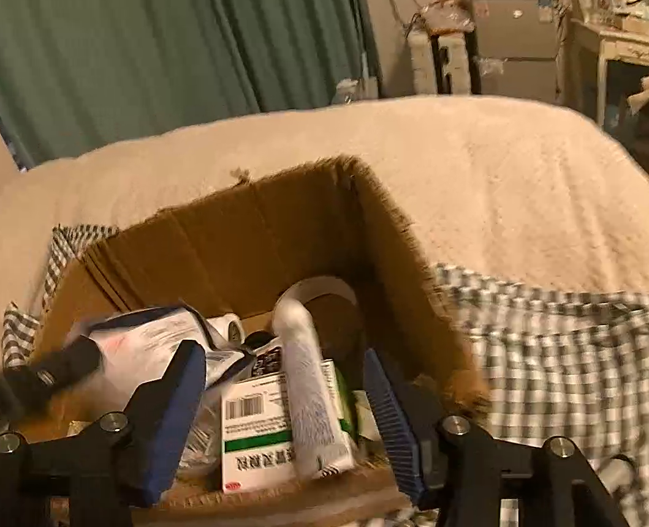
<question>Tell me whether the surface at (459,13) is closer to the camera than the surface at (595,142).</question>
<answer>No.</answer>
<question>farther from camera: the surface at (409,92) or the surface at (56,458)?</question>
<answer>surface at (409,92)</answer>
<question>Answer this for the image: the surface at (120,291) closer to the camera than the surface at (149,103)?</question>
<answer>Yes.</answer>
<question>In this picture, how far from the camera is the surface at (265,17) in m? Leave out the unit.</question>
<answer>1.92</answer>
<question>Distance, the surface at (265,17) to the surface at (459,13) in m? Leave out the unit.</question>
<answer>1.16</answer>
<question>what's the real distance the surface at (595,142) to the surface at (120,291)
(in m) Leave out the unit.</question>
<answer>0.57</answer>
